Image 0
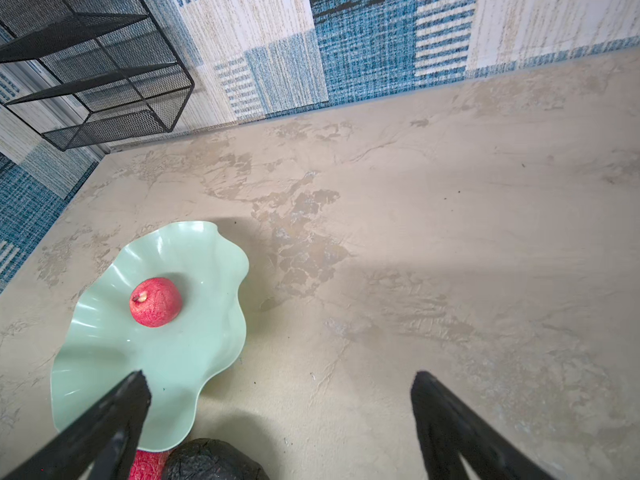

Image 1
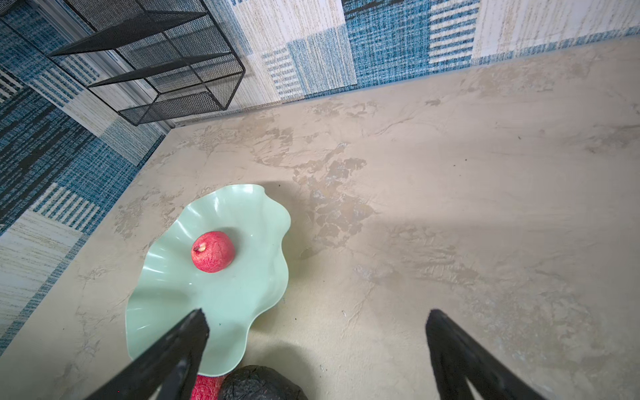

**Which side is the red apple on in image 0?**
Left

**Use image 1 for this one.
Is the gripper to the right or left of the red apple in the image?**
Right

